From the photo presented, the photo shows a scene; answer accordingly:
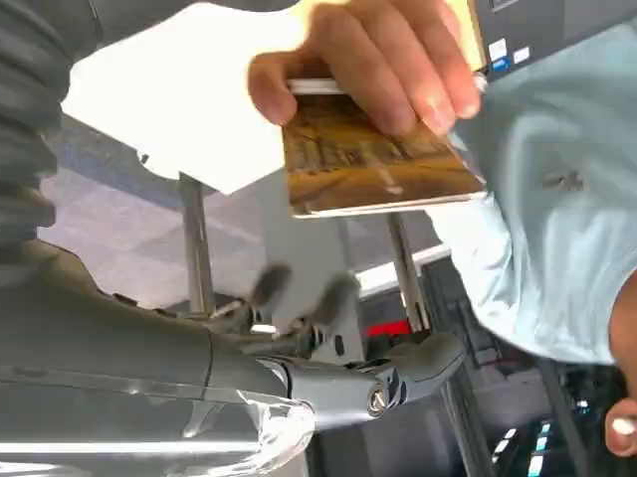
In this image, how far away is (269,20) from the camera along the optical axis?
372 mm

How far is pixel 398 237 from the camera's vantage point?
134.7cm

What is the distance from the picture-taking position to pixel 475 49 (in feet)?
1.444

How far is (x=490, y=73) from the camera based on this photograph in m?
0.460

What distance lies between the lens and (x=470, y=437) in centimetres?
280.8

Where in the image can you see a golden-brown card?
(373, 164)
